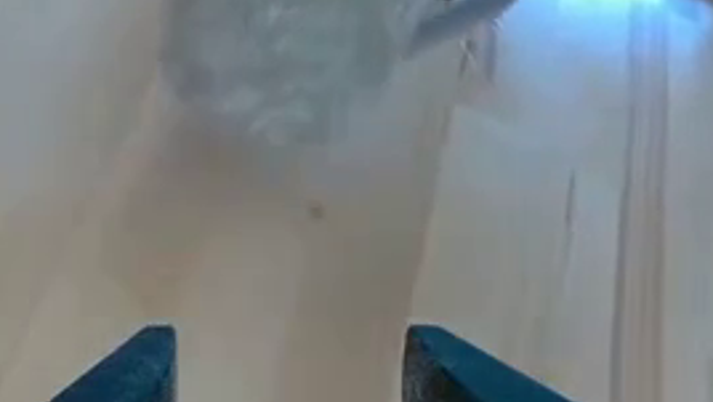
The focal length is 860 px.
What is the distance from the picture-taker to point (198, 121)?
39.6 centimetres

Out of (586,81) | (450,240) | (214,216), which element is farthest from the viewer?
(586,81)

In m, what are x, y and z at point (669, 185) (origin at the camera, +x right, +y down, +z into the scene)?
(0.162, -0.008, 0.490)

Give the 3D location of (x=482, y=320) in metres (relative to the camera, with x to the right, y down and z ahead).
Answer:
(0.054, 0.053, 0.396)

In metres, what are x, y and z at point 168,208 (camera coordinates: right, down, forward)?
(-0.082, 0.003, 0.365)

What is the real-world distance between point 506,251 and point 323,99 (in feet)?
0.434

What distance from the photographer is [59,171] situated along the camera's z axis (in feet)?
1.163

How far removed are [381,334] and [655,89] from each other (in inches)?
10.08

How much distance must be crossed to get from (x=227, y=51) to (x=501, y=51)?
0.216m

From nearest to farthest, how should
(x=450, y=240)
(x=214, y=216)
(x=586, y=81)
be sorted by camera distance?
(x=214, y=216) < (x=450, y=240) < (x=586, y=81)

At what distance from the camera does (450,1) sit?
0.334 meters

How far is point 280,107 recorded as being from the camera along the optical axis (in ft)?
1.123

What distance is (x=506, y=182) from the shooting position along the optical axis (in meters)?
0.447

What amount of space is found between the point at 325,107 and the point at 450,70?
0.150m

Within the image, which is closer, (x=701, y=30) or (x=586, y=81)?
(x=586, y=81)

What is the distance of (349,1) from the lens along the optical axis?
1.013ft

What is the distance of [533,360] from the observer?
15.54 inches

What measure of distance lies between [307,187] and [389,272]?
0.054 meters

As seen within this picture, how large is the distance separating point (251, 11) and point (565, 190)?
0.697 feet

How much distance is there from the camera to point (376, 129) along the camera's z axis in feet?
1.426

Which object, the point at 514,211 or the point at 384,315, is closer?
the point at 384,315

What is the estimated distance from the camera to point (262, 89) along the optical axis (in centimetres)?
33.6
